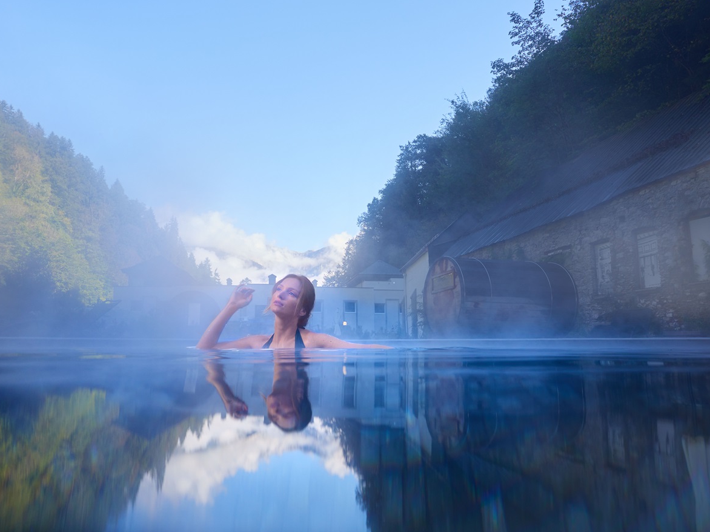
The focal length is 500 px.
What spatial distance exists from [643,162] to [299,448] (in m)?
14.1

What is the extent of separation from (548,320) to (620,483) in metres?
12.3

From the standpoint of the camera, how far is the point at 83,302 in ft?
100

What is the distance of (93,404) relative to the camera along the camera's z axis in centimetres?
108

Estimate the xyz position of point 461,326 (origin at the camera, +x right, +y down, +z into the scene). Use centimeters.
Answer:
(236, 135, 1130)

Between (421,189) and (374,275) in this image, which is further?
(421,189)

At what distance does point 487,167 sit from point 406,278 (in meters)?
7.97

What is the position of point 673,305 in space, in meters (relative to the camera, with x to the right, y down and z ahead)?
(6.74, 0.83, 10.94)

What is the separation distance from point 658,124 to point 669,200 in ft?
15.6

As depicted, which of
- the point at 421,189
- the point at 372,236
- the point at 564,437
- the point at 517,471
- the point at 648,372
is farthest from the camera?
the point at 372,236

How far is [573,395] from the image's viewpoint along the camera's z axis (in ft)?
4.15

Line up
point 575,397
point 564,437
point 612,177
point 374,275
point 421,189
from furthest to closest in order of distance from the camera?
point 421,189 > point 374,275 > point 612,177 > point 575,397 > point 564,437

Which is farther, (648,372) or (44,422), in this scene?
(648,372)

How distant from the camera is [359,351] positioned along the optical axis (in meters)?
4.17

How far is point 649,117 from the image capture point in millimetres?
16051

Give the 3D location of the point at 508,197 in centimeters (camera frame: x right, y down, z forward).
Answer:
(674, -306, 2231)

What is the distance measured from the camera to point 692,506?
1.73 ft

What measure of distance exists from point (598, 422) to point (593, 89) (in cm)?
2258

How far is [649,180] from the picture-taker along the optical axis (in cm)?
1118

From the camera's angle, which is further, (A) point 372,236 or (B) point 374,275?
(A) point 372,236

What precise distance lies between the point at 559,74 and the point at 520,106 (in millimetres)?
1988

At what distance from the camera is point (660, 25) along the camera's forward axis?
52.8 ft

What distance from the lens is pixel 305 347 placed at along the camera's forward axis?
4.48 metres
